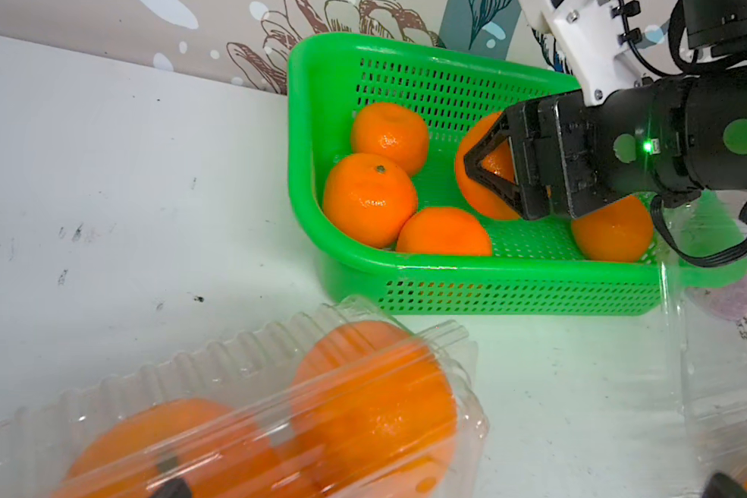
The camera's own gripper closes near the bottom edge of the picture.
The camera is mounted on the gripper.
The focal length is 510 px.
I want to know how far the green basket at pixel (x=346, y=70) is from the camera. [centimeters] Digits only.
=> 47.9
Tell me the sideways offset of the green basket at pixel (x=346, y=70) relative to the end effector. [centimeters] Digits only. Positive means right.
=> -8.9
